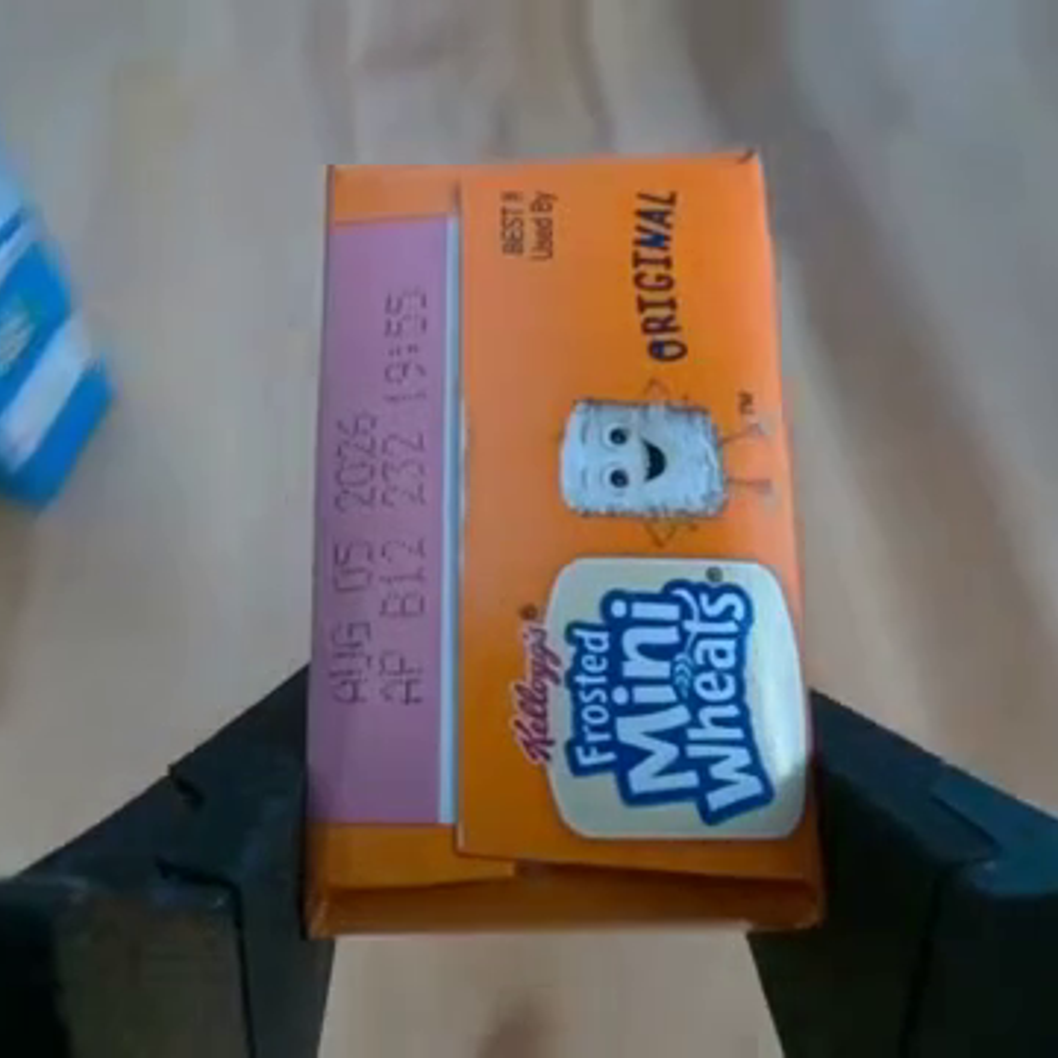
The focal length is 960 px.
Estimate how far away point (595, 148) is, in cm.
32.2
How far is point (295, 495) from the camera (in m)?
0.27
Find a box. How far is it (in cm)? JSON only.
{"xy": [556, 750], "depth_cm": 7.7}
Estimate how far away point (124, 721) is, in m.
0.24
